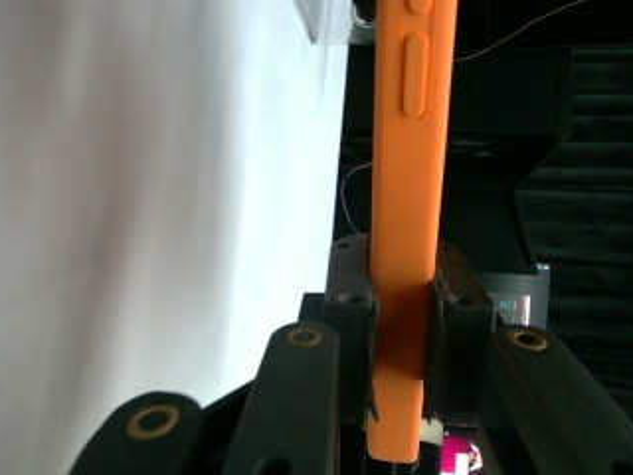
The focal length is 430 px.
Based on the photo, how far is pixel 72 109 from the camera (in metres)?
0.117

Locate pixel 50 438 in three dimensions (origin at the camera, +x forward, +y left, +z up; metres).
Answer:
(0.115, 0.068, -0.052)

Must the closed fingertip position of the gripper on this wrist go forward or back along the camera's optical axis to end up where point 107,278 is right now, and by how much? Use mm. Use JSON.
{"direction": "forward", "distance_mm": 21}

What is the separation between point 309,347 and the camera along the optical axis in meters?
0.066

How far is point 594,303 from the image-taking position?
1.861m

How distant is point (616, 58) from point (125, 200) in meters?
2.599

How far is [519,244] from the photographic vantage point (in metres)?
1.200

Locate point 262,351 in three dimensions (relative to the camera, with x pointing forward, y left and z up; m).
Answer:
(0.257, 0.032, -0.067)

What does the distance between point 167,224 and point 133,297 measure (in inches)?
1.17

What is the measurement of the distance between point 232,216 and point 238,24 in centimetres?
9.2

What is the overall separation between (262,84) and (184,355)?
150 mm

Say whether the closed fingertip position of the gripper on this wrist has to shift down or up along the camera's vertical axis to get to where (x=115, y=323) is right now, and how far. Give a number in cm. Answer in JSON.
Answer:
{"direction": "down", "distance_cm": 2.0}

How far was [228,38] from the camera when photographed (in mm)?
201

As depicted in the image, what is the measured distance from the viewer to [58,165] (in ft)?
0.375

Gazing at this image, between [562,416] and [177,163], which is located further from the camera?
[177,163]

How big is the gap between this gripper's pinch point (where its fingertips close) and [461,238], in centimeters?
120.9

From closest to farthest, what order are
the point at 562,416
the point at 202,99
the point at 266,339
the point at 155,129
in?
the point at 562,416 → the point at 155,129 → the point at 202,99 → the point at 266,339

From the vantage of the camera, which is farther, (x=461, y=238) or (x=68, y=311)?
(x=461, y=238)

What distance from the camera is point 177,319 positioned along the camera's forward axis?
170 millimetres

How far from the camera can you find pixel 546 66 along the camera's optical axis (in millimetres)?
982

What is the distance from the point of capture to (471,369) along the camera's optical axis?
0.242 feet

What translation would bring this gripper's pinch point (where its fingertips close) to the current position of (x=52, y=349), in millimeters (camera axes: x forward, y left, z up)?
(3, 85, -22)

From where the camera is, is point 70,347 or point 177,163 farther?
point 177,163

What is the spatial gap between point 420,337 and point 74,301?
9.3cm

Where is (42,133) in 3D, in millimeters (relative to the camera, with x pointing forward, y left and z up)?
(109, 66, 25)

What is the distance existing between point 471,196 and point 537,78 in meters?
0.405

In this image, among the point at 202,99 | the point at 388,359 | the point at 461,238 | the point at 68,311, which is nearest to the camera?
the point at 388,359
